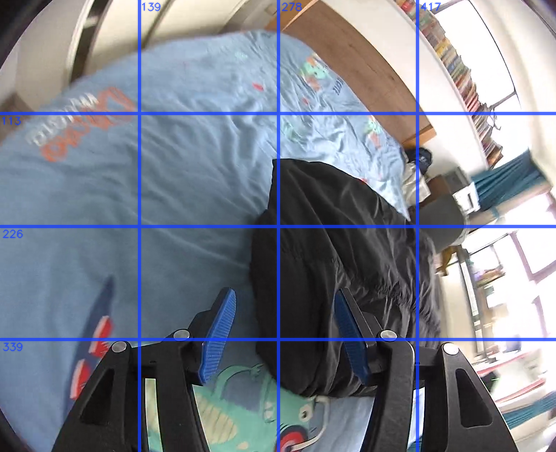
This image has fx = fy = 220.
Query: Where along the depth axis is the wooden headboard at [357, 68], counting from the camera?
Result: 1.268 m
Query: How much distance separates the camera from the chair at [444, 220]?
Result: 1.304 m
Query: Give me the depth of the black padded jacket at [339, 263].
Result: 0.237 m
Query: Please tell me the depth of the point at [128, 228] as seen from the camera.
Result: 0.236 m
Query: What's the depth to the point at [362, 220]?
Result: 0.294 m
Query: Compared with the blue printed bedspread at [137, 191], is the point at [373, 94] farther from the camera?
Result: yes
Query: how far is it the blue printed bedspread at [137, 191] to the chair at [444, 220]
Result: 1.751 m
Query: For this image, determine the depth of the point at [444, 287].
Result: 1.773 m
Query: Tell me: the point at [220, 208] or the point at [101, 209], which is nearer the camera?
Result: the point at [101, 209]
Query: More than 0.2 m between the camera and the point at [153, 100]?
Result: yes
